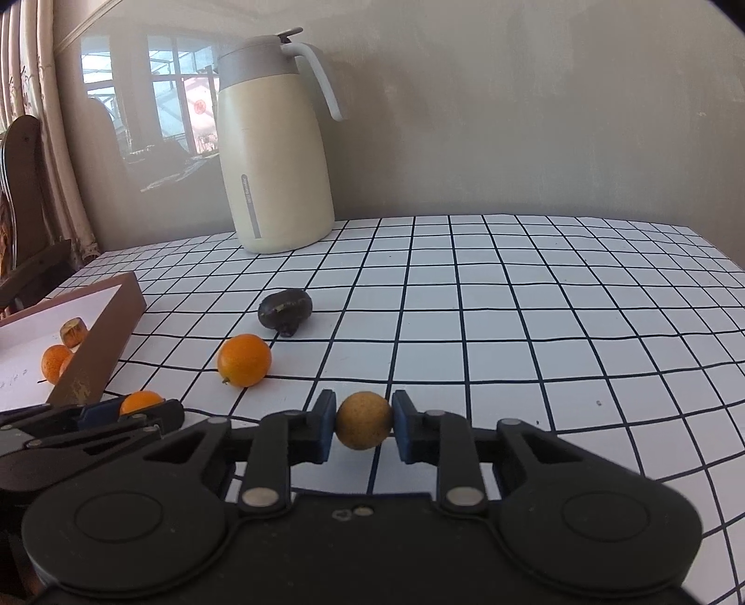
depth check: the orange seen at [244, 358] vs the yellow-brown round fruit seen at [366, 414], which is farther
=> the orange
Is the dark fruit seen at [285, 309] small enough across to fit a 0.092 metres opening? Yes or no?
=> yes
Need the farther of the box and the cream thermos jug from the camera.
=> the cream thermos jug
